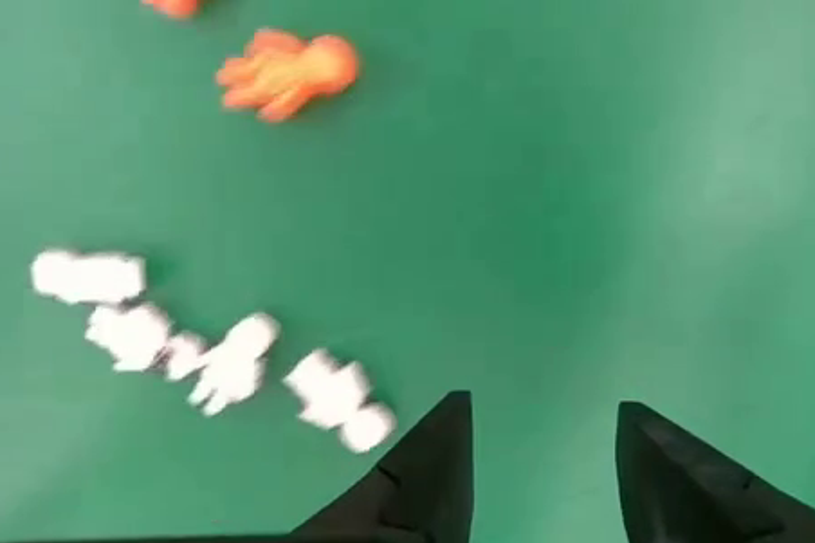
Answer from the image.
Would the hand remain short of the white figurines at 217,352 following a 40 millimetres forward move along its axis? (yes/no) Yes
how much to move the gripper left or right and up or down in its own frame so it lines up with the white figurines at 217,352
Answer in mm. Left 102 millimetres, down 21 millimetres
